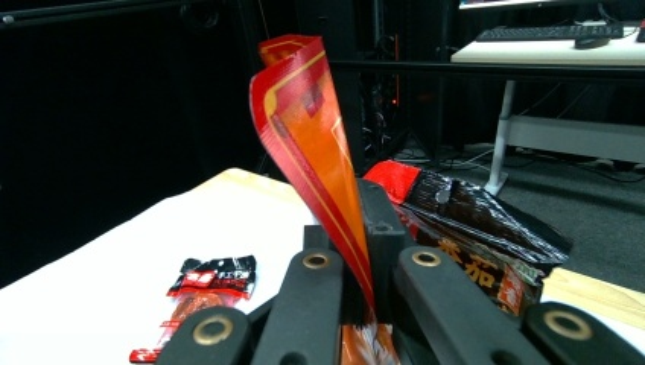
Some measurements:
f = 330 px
how far apart the dark red packet seen at (470, 221) and the spot at (565, 75)
I need it in centimeters. A rough figure will do. Write numbers in words.

Ninety-two centimetres.

Do you think the dark red packet seen at (470, 221) or the spot at (25, 219) is closer to the camera?

The dark red packet seen at (470, 221).

What's the distance between the spot at (25, 219) and the spot at (426, 70)? I need it in centimeters. A rough figure will do. Write numbers in words.

One hundred thirty-eight centimetres.

Need depth of the spot at (565, 75) from the camera. I need it in centimeters. A rough figure will do. Write numbers in words.

Eighty-seven centimetres.

What's the depth to the spot at (419, 225)? I need it in centimeters. A rough figure will do. Write numbers in words.

Twenty-four centimetres.

What's the depth to the spot at (434, 209)? I need it in centimeters. A rough figure will do. Write numbers in words.

Twenty-two centimetres.

